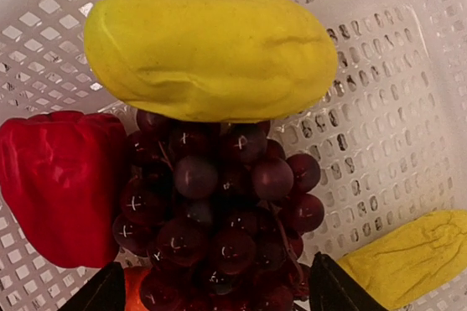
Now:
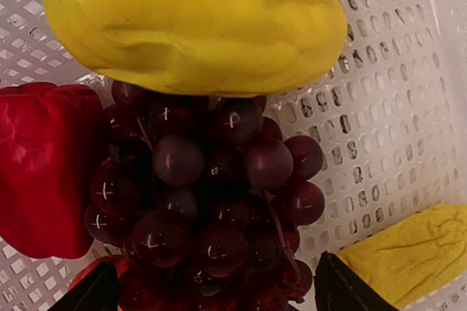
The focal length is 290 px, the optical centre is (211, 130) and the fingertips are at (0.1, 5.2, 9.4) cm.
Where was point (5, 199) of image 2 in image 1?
[41, 212]
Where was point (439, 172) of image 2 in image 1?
[434, 181]
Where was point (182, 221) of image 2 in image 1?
[200, 227]
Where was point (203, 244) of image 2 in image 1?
[218, 245]
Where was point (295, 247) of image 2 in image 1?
[299, 252]
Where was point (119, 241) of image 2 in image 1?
[143, 248]
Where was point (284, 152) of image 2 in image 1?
[285, 168]
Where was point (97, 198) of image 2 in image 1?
[127, 209]
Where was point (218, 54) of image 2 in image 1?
[228, 89]
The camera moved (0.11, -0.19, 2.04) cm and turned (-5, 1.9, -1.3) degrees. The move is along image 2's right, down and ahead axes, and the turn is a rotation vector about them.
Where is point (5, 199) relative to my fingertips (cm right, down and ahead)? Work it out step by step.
In image 1: (41, 212)
Lens distortion: too large to triangulate
Depth by eye: about 10.0 cm
Right of the camera: about -8.8 cm
Down from the camera: about 2.9 cm
Offset = (right, down, depth) - fingertips = (-8.8, 2.9, 10.0) - (0.1, 5.2, 9.4) = (-8.9, -2.3, 0.6) cm
Between the fingers? no
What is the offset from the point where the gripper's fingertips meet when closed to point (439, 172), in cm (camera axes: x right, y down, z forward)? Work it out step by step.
In image 1: (434, 181)
Lens distortion: too large to triangulate
Depth by eye: about 14.8 cm
Right of the camera: about 15.1 cm
Down from the camera: about 2.7 cm
Offset = (right, down, depth) - fingertips = (15.1, 2.7, 14.8) - (0.1, 5.2, 9.4) = (15.0, -2.5, 5.4) cm
Between the fingers? no
